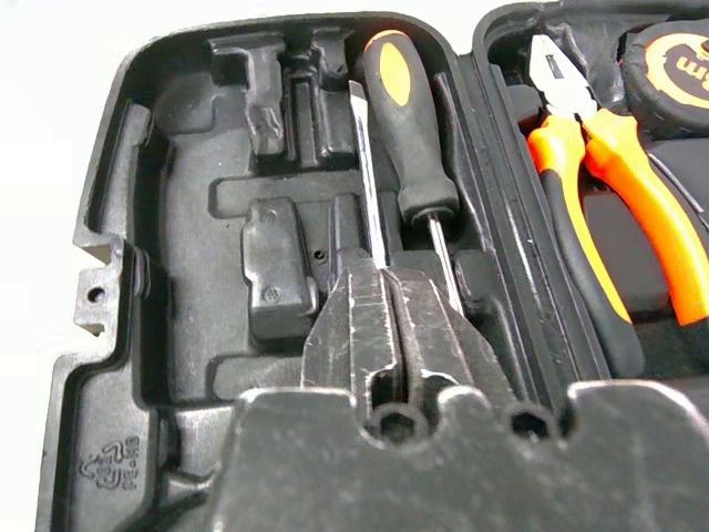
Range to point 675,92? Reply in plain English.
Answer:
The camera is separated from point 675,92 by 18.0 cm.
How far into the scene is point 327,27, counting from the camera? Reply in plain English.
Answer:
From the look of it, point 327,27 is 19.3 cm from the camera.
Point 147,282 is how far from the camera? Reply in plain English.
Answer:
The camera is separated from point 147,282 by 14.6 cm.
distance point 527,369 and point 147,282
Reply in plain English.
Answer:
A straight line from point 527,369 to point 147,282 would be 12.5 cm long.
Now find how far point 552,347 is from point 443,243. Reply in plain English.
Answer:
The 3D distance between point 443,243 and point 552,347 comes to 4.7 cm.
